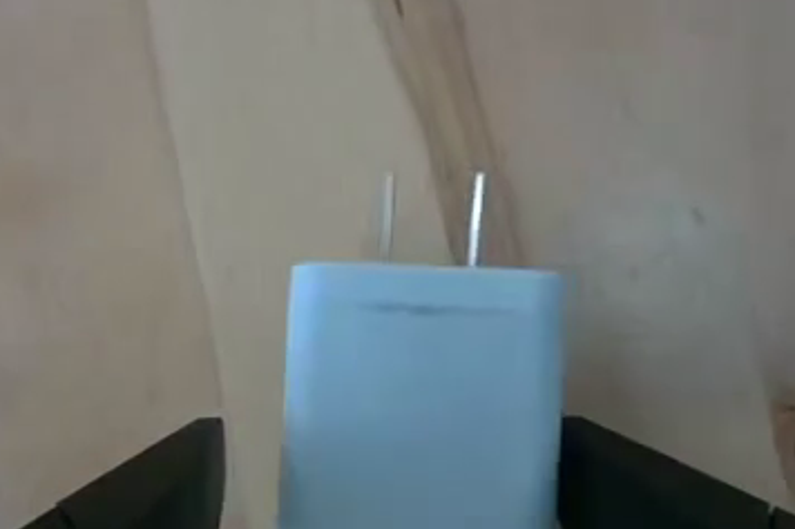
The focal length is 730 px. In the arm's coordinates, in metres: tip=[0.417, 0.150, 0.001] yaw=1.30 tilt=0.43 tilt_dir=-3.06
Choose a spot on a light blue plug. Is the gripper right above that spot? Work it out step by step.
Light blue plug: pixel (423, 427)
Where the gripper would land: (394, 442)
Gap right in the image: about 0.004 m
Gap up in the image: about 0.003 m
Image right, in the arm's axes = (cos(yaw), sin(yaw)) = (cos(1.30), sin(1.30)) = (0.267, 0.964)
Image up, in the arm's axes = (-sin(yaw), cos(yaw)) = (-0.964, 0.267)
Move = gap right * image right + gap up * image up = 0.004 * (0.267, 0.964) + 0.003 * (-0.964, 0.267) = (-0.002, 0.005) m
Goal = tip + move = (0.417, 0.150) + (-0.002, 0.005) = (0.415, 0.155) m
Distance to move = sqrt((-0.002)^2 + 0.005^2) = 0.005 m
Lined up (within 0.02 m)? 0.005 < 0.02, so yes
